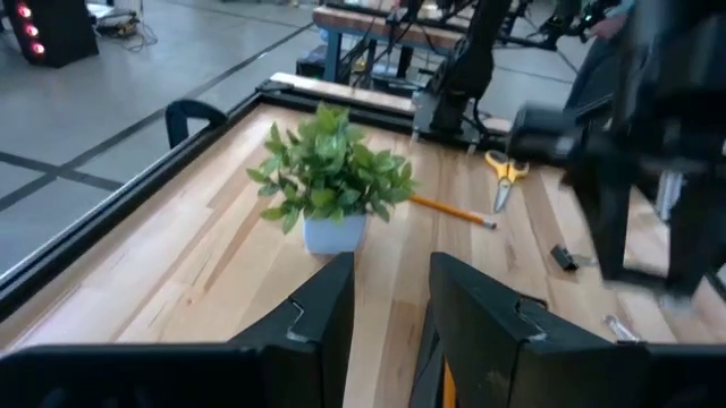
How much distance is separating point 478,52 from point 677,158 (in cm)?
44.1

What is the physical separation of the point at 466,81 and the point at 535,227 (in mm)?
275

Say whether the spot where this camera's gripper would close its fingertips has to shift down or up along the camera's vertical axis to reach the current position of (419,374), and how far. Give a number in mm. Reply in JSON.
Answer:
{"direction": "down", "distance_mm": 126}

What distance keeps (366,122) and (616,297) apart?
0.483 m

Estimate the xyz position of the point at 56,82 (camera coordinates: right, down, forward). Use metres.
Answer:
(-2.115, -0.855, 2.487)

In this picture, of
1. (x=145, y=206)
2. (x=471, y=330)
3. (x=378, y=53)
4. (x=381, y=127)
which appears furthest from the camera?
(x=378, y=53)

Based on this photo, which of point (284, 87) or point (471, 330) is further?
point (284, 87)

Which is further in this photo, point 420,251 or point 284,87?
point 284,87

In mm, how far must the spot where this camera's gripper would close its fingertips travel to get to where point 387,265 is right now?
313

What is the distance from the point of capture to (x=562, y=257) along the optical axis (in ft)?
1.518

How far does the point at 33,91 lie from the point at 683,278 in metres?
3.247

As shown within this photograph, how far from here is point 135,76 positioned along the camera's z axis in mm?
2762

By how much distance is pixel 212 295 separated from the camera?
35.2 cm

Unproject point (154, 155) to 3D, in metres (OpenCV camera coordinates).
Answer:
(-1.142, -0.278, 1.980)

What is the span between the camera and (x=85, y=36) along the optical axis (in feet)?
9.314

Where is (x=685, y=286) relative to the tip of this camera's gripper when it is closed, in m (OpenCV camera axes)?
(0.176, 0.027, 0.101)

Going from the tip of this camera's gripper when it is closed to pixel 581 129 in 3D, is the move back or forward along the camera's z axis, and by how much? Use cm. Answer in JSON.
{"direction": "forward", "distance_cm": 13.0}

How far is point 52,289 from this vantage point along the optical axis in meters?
0.331

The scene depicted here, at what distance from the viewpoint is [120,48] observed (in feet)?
10.344

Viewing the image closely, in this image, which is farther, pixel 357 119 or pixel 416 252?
pixel 357 119

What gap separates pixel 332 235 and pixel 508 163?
1.304 ft

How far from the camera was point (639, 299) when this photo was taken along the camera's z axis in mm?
431

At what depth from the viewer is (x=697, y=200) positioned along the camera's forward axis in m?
0.209

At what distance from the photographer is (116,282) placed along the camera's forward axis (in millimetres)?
347

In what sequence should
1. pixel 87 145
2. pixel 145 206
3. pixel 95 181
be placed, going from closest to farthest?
1. pixel 145 206
2. pixel 95 181
3. pixel 87 145

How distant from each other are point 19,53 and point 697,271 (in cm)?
396.5

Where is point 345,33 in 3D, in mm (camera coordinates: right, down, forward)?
(-87, -755, 1590)
